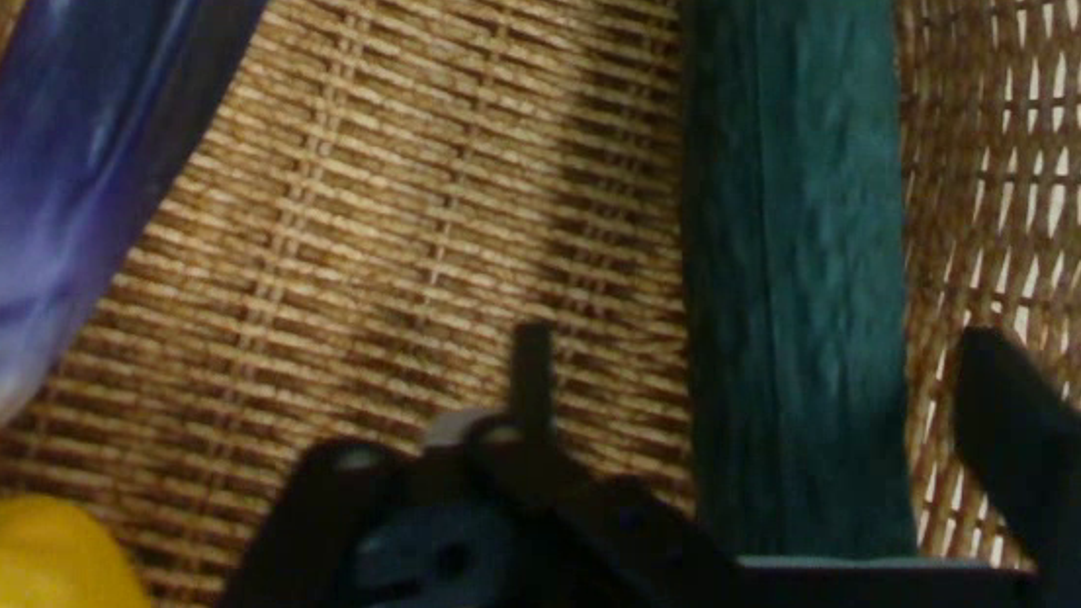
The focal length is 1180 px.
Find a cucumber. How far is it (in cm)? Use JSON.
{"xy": [790, 122], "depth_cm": 19.7}
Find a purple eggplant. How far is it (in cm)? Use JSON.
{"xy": [126, 26], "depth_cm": 20.2}
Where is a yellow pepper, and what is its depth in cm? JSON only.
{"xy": [22, 575], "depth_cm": 16.9}
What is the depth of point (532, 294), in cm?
23.7
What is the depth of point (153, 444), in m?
0.225
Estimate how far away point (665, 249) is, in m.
0.240
